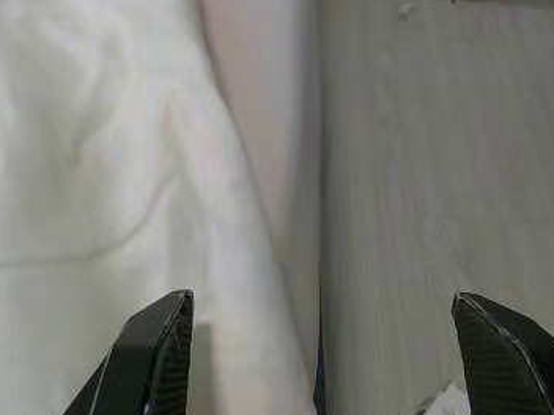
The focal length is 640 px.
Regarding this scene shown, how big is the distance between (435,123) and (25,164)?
0.759 metres

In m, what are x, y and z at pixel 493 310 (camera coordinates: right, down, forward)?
(0.034, 0.017, 0.102)

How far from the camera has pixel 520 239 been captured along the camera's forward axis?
728 mm

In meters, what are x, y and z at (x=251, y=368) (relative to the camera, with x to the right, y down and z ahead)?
(-0.005, 0.029, 0.115)

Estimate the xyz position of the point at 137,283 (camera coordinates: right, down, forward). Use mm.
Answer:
(-26, 14, 119)

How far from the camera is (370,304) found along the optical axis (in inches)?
25.68

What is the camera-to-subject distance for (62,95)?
0.149 m

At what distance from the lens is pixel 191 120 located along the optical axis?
147 mm

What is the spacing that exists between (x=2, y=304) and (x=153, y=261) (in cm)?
2.8

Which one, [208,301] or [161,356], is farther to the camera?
[208,301]

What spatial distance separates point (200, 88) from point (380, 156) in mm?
659

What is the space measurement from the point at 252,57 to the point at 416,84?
0.697 m

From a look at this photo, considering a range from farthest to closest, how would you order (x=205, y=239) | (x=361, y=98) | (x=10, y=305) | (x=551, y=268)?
(x=361, y=98) → (x=551, y=268) → (x=205, y=239) → (x=10, y=305)

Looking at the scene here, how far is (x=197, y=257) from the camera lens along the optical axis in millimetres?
126

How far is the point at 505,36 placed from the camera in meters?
0.969

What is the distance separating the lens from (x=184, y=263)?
0.124 metres

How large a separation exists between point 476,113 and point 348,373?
0.430 m

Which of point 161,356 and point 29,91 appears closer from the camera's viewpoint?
point 161,356

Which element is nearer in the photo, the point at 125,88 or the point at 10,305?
the point at 10,305

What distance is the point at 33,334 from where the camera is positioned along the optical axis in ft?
0.349

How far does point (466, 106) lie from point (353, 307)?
14.42 inches

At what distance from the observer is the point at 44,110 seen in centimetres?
14.4

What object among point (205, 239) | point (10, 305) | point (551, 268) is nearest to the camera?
point (10, 305)
